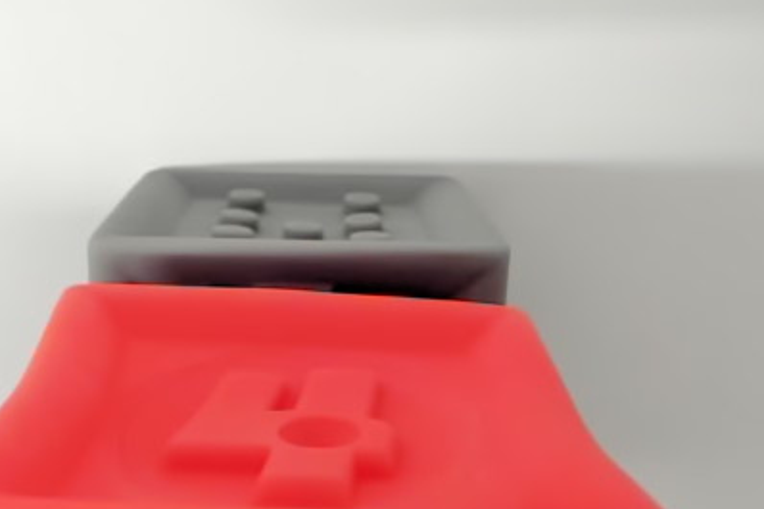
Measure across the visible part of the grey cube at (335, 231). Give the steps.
True span ~ 5.4 cm
Endpoints: (106, 219), (504, 241)
Apparent span = sqrt((504 - 106)**2 + (241 - 219)**2) = 399 px
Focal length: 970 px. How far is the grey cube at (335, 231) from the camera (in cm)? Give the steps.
Depth = focal length * true span / apparent span = 970 * 5.4 / 399 = 13.1 cm
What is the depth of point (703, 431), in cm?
18.5
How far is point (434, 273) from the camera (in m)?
0.12
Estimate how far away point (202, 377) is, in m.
0.09
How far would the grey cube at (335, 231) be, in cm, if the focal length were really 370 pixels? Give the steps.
Depth = focal length * true span / apparent span = 370 * 5.4 / 399 = 5.0 cm
